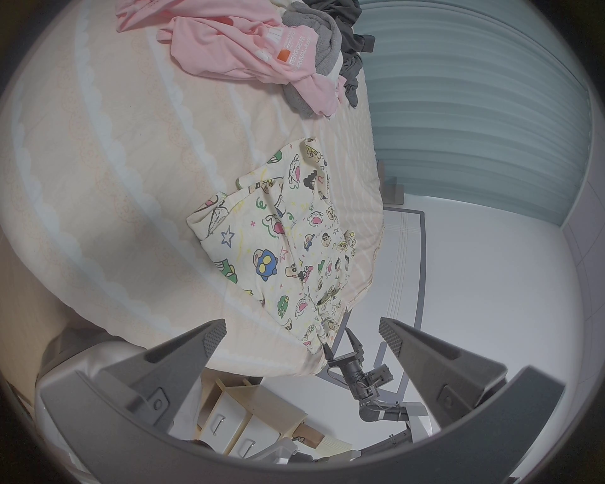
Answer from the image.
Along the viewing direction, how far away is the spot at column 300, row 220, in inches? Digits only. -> 12.6
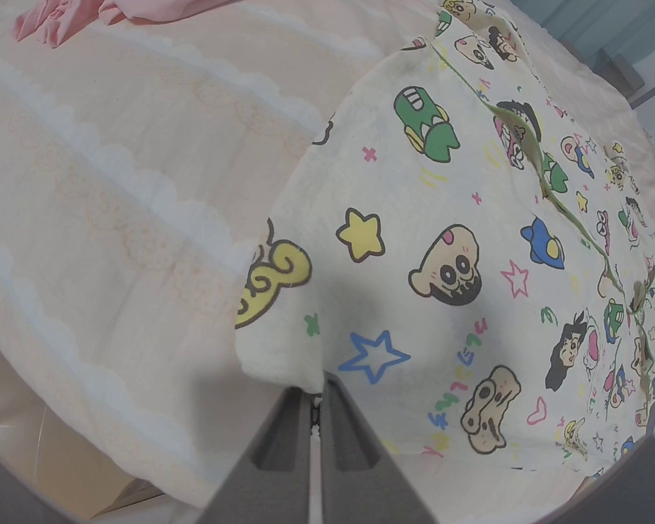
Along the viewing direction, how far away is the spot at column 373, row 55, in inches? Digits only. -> 5.2
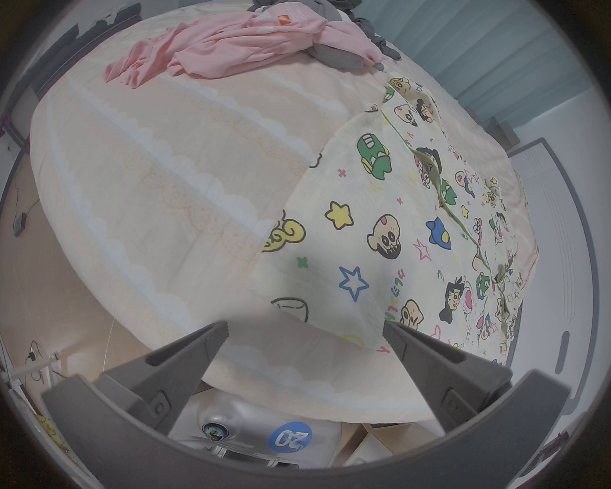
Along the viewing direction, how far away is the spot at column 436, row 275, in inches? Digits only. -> 5.6
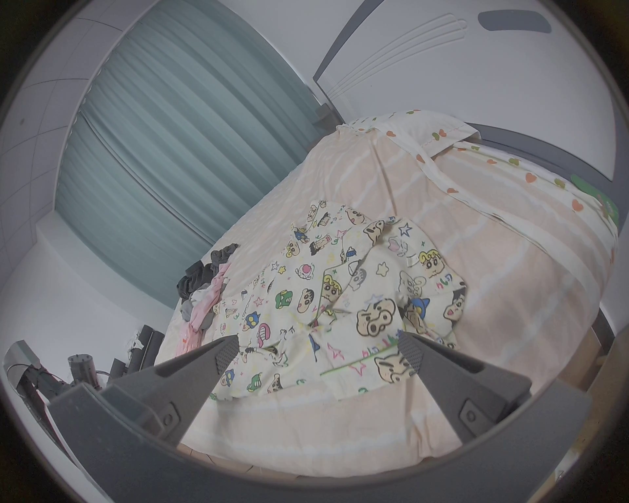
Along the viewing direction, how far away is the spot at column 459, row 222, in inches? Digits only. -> 8.2
